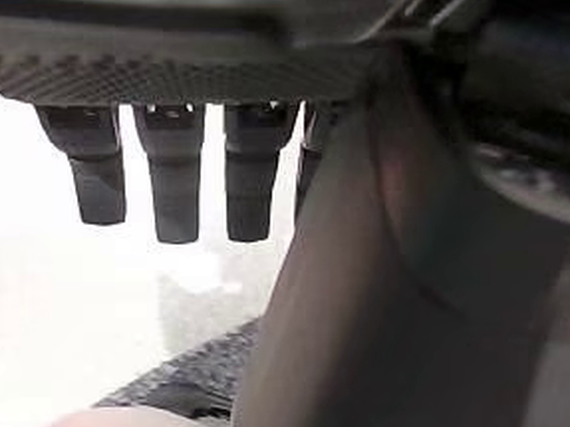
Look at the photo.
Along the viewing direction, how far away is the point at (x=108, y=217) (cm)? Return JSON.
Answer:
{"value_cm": 16.8}
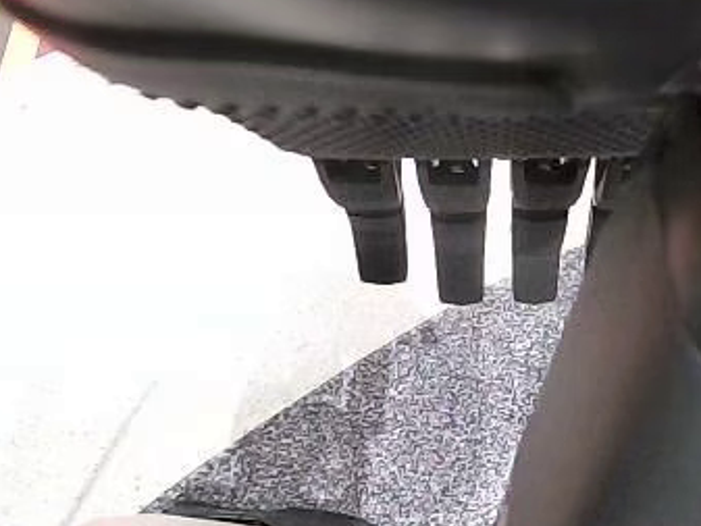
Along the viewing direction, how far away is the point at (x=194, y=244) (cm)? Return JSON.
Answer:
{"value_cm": 66.0}
